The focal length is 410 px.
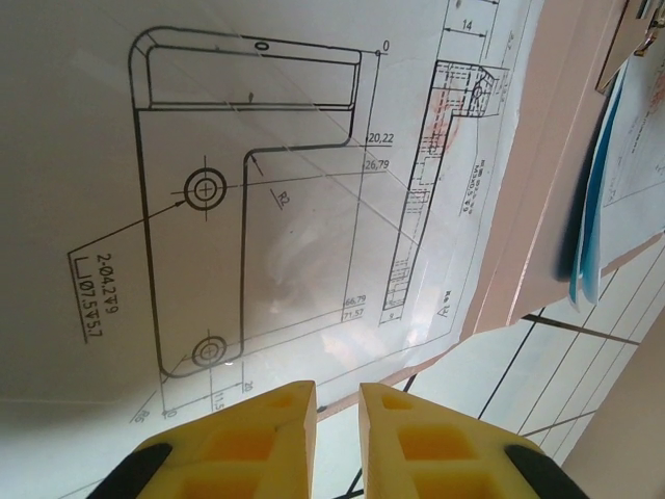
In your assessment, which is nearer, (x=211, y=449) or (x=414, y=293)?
(x=211, y=449)

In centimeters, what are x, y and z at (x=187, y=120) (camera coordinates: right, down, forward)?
(-2.5, -2.3, 7.2)

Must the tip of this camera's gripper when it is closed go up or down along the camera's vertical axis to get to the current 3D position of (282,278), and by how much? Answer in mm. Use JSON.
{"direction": "up", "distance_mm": 28}

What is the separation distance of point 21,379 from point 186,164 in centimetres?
4.9

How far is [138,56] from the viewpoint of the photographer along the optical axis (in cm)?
6.3

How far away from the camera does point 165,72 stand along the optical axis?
2.62 inches

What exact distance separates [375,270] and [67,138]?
83mm

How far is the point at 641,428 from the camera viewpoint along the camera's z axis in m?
0.55

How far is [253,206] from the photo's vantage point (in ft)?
0.29

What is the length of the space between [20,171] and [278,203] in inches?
1.82

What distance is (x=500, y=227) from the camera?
15.8 cm

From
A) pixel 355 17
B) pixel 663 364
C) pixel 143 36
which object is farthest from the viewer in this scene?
pixel 663 364

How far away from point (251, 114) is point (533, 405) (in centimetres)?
32.3

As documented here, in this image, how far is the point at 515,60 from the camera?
0.12 meters

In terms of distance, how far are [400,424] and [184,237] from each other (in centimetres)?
5.3

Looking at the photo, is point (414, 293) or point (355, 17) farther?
point (414, 293)

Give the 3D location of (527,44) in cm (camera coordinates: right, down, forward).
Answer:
(5.8, -6.1, 11.9)

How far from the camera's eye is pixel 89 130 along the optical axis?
64 mm

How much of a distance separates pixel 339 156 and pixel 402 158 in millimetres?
21

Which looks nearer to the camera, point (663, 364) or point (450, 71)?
point (450, 71)

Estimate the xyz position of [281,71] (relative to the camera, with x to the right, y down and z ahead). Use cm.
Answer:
(-0.9, -3.4, 7.8)

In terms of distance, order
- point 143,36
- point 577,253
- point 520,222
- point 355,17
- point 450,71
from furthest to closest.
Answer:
point 577,253 → point 520,222 → point 450,71 → point 355,17 → point 143,36

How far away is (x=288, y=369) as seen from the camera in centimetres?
11.7

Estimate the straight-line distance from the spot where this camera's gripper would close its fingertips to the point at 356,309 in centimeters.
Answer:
3.5

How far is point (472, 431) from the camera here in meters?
0.07

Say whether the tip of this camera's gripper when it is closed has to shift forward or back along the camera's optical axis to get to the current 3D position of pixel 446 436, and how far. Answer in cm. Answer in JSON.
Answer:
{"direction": "back", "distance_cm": 2.3}

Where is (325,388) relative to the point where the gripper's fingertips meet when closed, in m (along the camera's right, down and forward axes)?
(-0.003, 0.010, 0.039)
